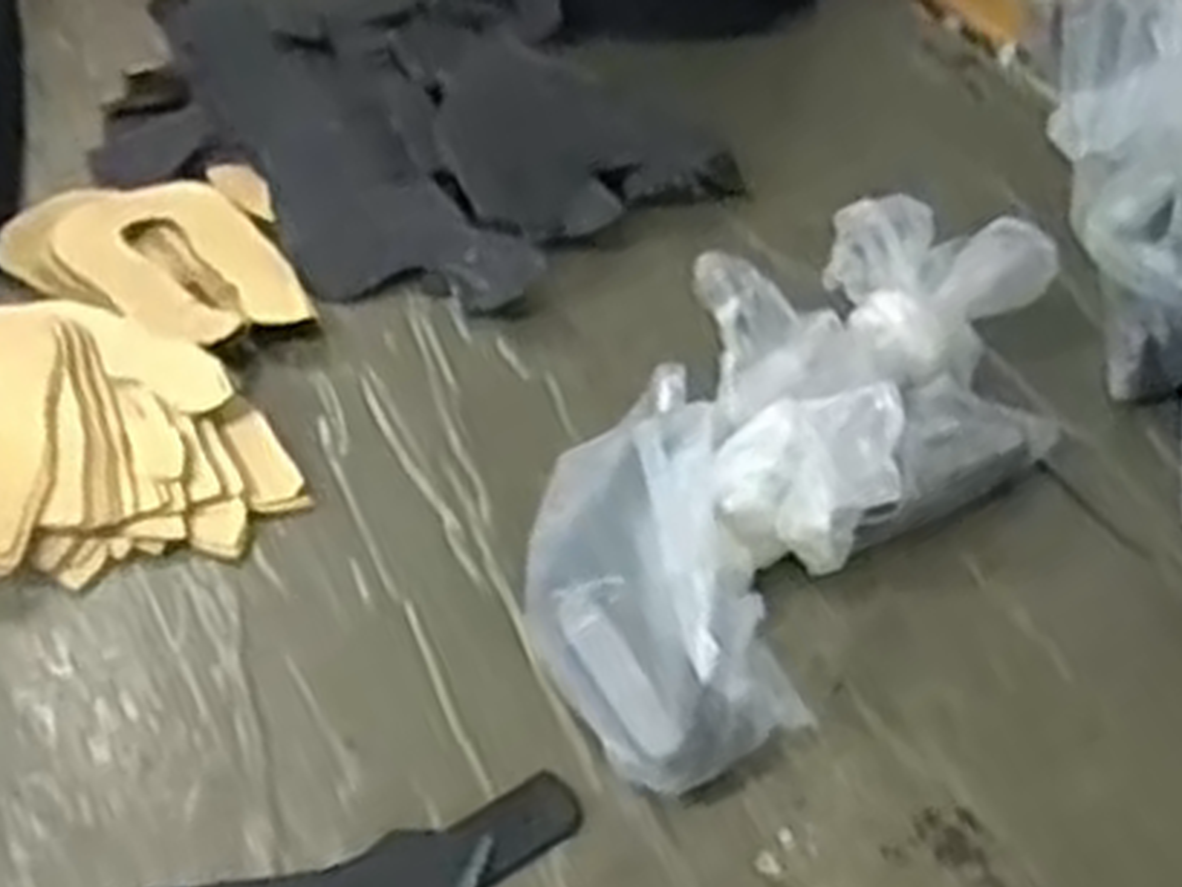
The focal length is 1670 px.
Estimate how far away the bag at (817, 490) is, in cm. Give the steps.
Edges: (1028, 221), (584, 724)
Real size ≈ 26.8 cm
Apparent size = √((1028 − 584)² + (724 − 221)²) = 671 px
Distance = focal length × real size / apparent size = 1670 × 26.8 / 671 = 66.7 cm
